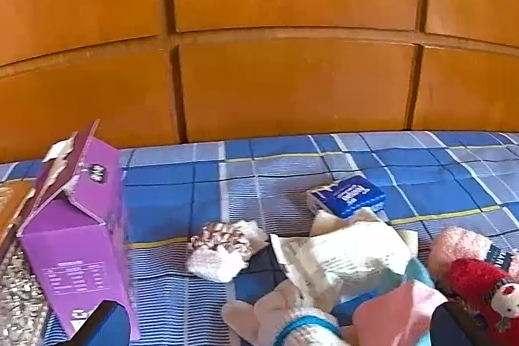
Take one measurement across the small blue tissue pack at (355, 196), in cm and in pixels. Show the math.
Real size ≈ 8.5 cm
Edge pixels: (308, 202), (384, 193)
Apparent size = √((384 − 308)² + (202 − 193)²) = 77 px
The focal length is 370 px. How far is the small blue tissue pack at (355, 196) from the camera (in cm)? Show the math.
Depth = focal length × real size ÷ apparent size = 370 × 8.5 ÷ 77 = 40.8 cm
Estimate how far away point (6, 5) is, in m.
0.376
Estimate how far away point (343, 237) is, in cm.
29.5
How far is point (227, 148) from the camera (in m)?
0.523
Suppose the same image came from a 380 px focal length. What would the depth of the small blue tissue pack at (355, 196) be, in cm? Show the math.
Depth = focal length × real size ÷ apparent size = 380 × 8.5 ÷ 77 = 41.9 cm
